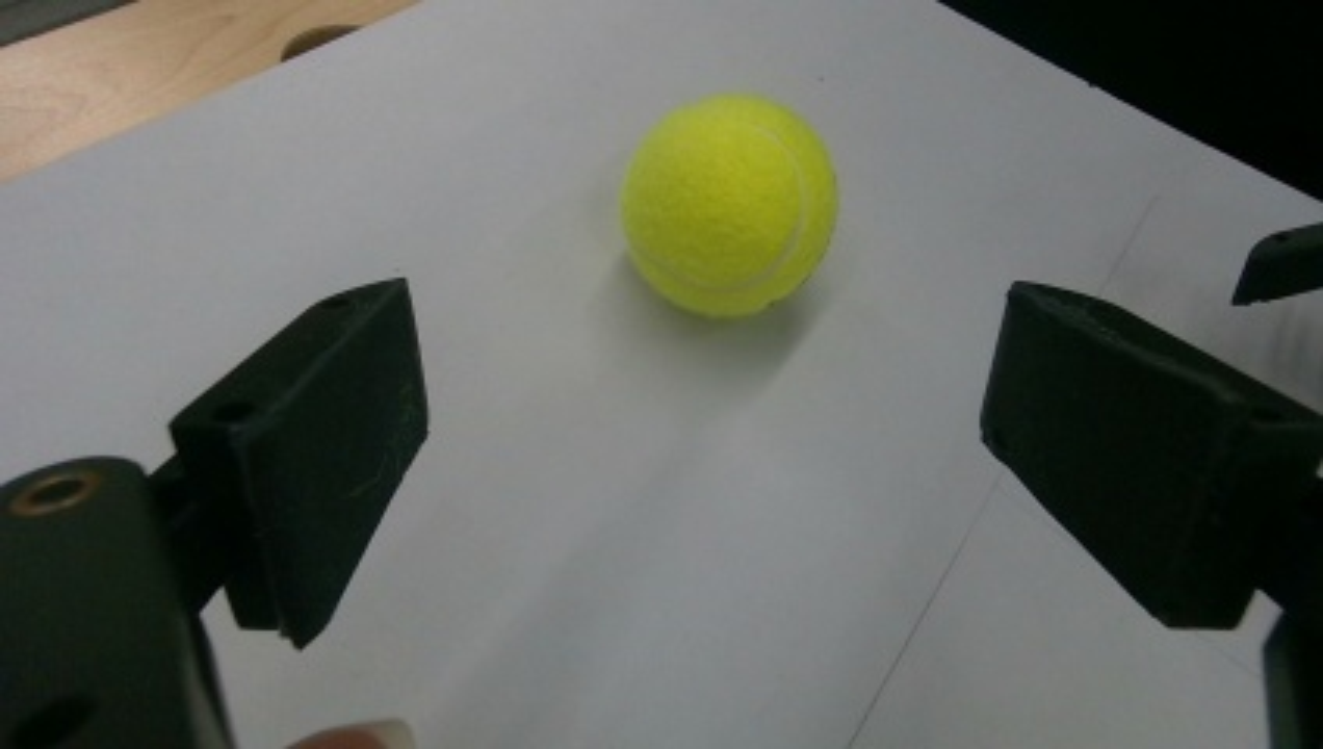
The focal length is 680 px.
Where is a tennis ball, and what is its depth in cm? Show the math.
Position in the image: (728, 195)
Endpoints: (701, 100), (759, 311)
Span in pixels = sqrt((759 - 701)**2 + (311 - 100)**2) = 219 px
Real span ~ 6.2 cm
Depth = focal length * real span / span in pixels = 680 * 6.2 / 219 = 19.3 cm
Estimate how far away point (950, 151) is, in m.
0.30
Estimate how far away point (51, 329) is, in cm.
19.2
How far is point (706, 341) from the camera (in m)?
0.22
